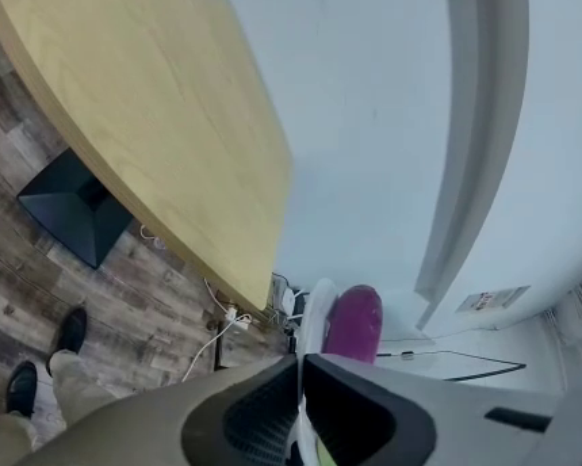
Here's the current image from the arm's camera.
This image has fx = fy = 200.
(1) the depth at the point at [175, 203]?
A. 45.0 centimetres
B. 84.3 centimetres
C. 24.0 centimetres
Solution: C.
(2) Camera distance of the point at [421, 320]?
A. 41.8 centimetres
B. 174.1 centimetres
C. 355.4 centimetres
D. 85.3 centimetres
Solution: B.
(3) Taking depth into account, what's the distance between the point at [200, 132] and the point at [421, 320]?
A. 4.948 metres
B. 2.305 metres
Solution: B.
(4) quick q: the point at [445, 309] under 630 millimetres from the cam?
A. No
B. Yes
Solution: A.
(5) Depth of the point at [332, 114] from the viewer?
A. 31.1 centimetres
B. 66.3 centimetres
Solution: B.
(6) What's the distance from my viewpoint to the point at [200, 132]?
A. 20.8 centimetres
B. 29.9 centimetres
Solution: B.
